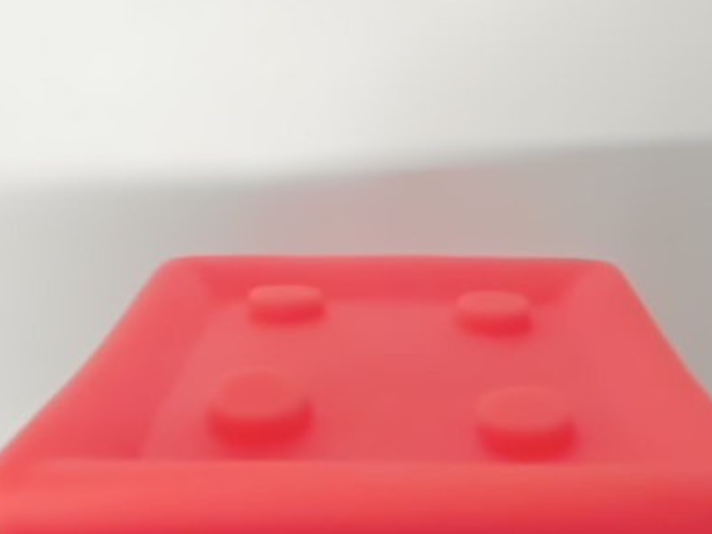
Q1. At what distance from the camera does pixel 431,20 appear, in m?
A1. 0.132

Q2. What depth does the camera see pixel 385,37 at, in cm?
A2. 13.3

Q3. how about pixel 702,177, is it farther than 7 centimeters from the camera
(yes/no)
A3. Yes

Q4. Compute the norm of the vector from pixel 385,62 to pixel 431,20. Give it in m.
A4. 0.009

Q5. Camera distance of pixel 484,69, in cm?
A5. 13.3

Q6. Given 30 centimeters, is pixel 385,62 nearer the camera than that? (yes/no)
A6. Yes

